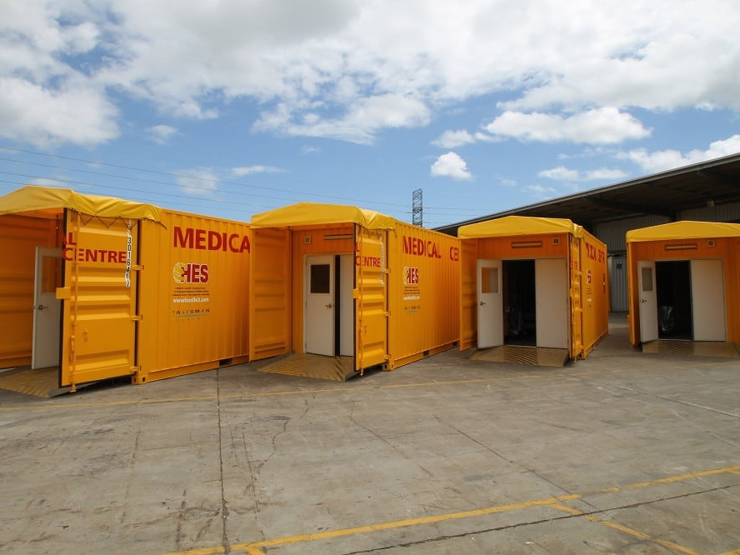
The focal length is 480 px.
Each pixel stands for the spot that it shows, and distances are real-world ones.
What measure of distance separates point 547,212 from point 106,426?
21.3 metres

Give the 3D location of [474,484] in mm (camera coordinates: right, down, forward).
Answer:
(895, 1777, 4160)

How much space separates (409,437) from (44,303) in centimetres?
682

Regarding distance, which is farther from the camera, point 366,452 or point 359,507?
point 366,452

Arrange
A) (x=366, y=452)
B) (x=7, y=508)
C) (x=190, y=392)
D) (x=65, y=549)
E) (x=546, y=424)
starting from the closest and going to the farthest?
(x=65, y=549), (x=7, y=508), (x=366, y=452), (x=546, y=424), (x=190, y=392)

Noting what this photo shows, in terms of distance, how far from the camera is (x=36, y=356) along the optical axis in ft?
26.9

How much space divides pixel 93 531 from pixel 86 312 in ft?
15.5

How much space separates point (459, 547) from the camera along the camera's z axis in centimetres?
315

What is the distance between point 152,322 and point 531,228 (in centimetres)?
743

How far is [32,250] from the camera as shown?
28.4ft

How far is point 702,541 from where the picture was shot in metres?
3.29

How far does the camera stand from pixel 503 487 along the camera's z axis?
4127mm

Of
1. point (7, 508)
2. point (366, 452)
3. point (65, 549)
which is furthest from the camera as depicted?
point (366, 452)

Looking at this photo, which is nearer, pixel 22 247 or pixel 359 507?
pixel 359 507

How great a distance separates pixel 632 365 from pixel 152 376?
9423 millimetres

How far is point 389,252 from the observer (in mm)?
9552

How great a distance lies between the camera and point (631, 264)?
41.4 ft

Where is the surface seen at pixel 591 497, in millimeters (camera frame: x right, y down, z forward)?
(1793, 1782, 3957)

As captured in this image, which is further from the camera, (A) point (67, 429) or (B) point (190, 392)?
(B) point (190, 392)

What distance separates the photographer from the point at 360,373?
8.72 meters

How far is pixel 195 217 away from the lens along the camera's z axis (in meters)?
8.84

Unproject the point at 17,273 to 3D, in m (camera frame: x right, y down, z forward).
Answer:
(-6.31, -0.07, 8.46)

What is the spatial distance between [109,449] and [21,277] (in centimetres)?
546
